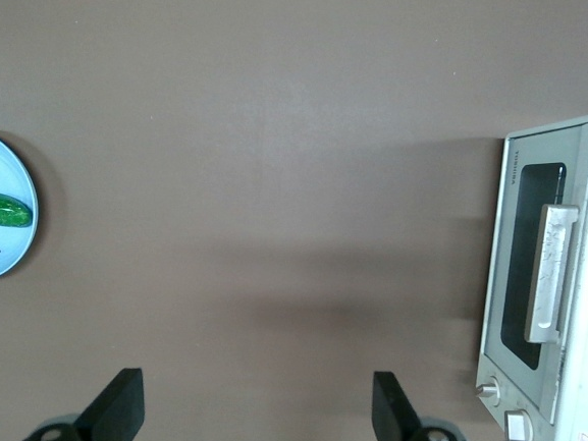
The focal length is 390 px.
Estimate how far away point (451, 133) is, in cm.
53.5
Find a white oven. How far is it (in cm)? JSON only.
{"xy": [544, 378], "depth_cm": 40.0}
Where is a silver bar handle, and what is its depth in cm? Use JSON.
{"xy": [557, 218], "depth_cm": 35.9}
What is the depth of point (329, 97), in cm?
53.9
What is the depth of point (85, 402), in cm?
62.6
